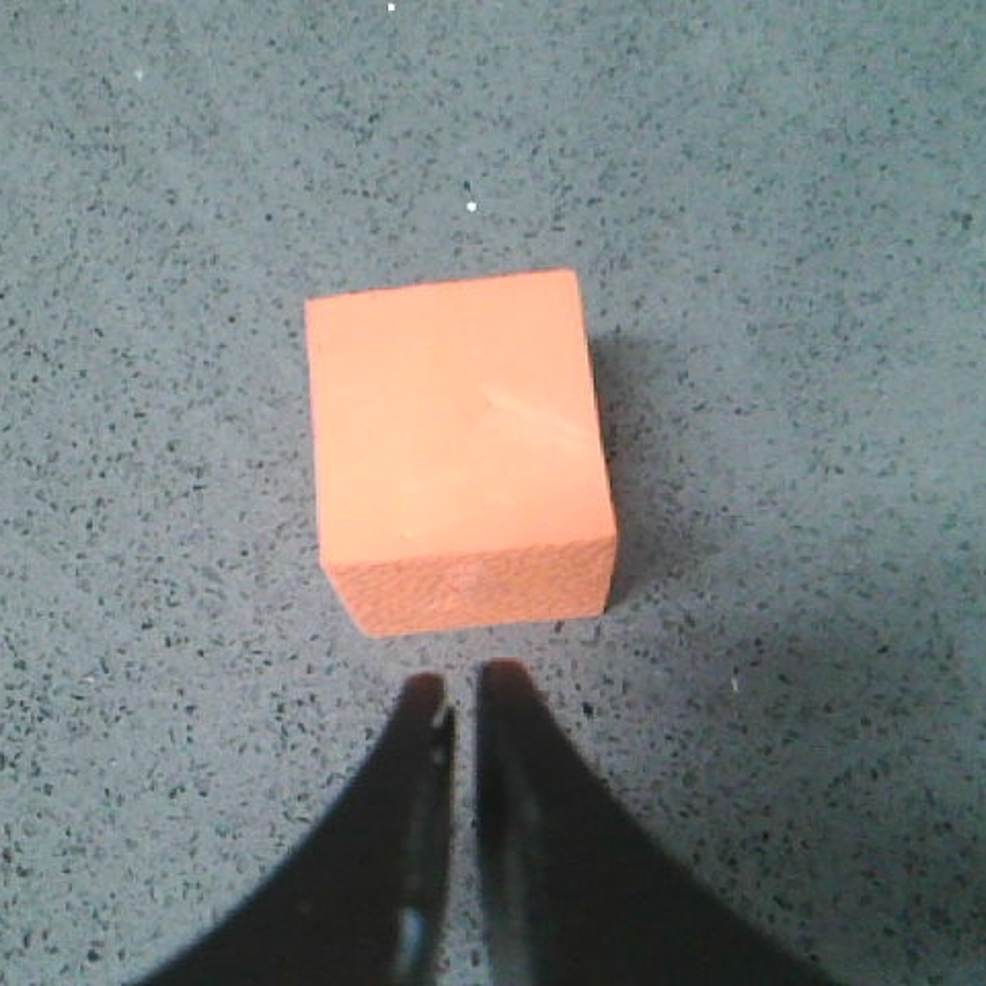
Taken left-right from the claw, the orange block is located 0.3 centimetres to the left.
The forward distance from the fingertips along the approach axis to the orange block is 8.7 centimetres.
